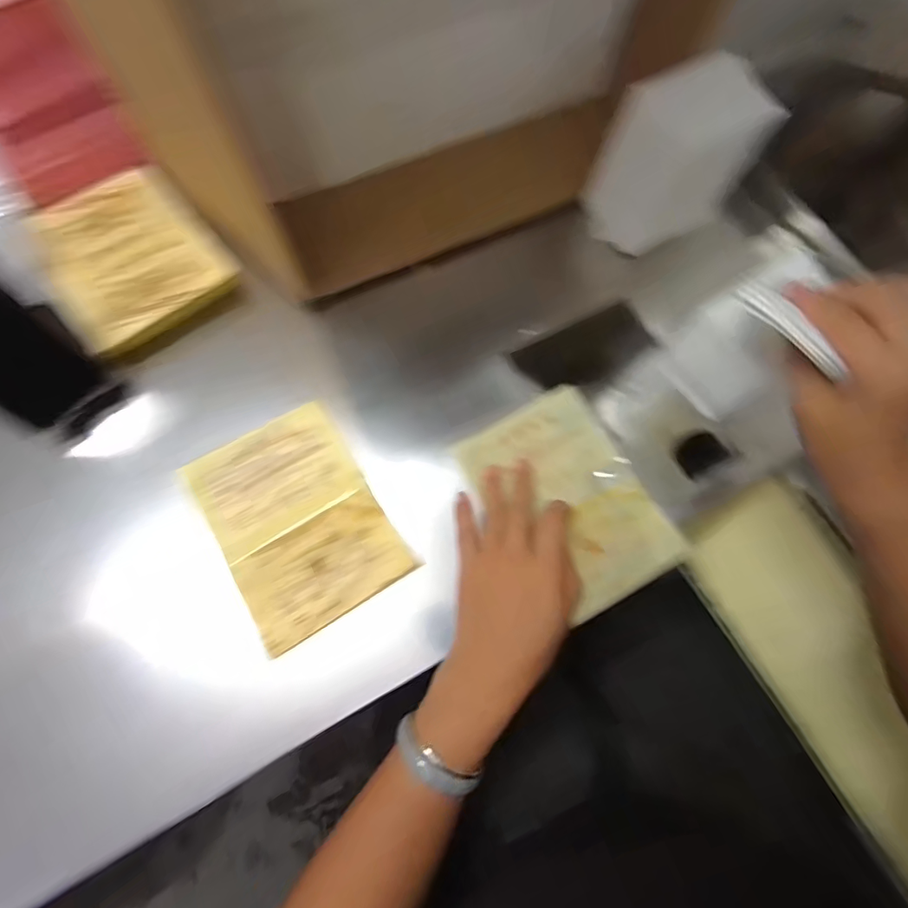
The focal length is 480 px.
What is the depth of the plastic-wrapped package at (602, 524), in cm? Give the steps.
Edges: (508, 415), (635, 592)
True size ≈ 17.1 cm
Size in the image = √((635 - 508)² + (592 - 415)²) = 218 px
Depth = focal length × true size / size in the image = 480 × 17.1 / 218 = 37.7 cm
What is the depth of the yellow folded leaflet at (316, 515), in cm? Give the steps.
Edges: (239, 436), (347, 613)
True size ≈ 15.5 cm
Size in the image = √((347 - 239)² + (613 - 436)²) = 207 px
Depth = focal length × true size / size in the image = 480 × 15.5 / 207 = 35.9 cm
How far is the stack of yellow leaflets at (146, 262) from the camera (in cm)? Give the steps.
Edges: (58, 311), (208, 226)
True size ≈ 14.9 cm
Size in the image = √((208 - 58)² + (311 - 226)²) = 172 px
Depth = focal length × true size / size in the image = 480 × 14.9 / 172 = 41.6 cm
